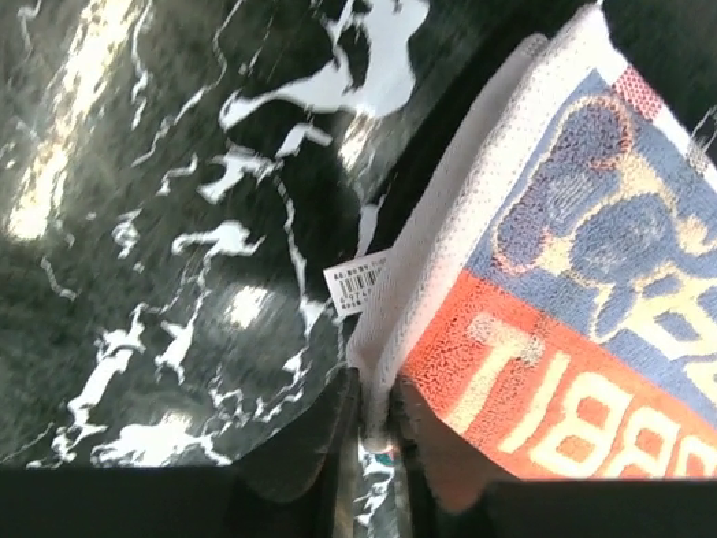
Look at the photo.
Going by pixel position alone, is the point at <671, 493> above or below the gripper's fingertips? below
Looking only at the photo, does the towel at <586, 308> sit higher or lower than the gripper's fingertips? higher
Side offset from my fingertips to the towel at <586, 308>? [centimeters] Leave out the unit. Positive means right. +6.4
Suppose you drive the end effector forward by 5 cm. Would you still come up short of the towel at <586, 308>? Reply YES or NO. NO
